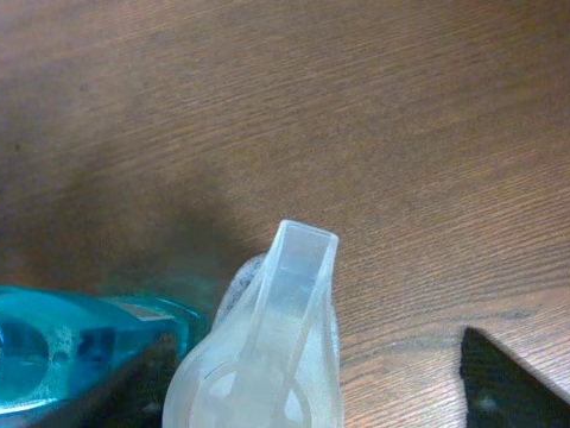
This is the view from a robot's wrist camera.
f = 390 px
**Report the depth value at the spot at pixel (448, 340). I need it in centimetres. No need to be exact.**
Approx. 23 cm.

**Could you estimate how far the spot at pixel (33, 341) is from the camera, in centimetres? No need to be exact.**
Approx. 10 cm.

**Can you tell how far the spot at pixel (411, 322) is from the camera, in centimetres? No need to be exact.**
Approx. 23 cm.

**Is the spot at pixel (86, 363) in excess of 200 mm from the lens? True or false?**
False.

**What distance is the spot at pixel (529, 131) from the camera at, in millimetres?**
Approx. 258 mm.

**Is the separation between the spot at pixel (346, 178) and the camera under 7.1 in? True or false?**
False.

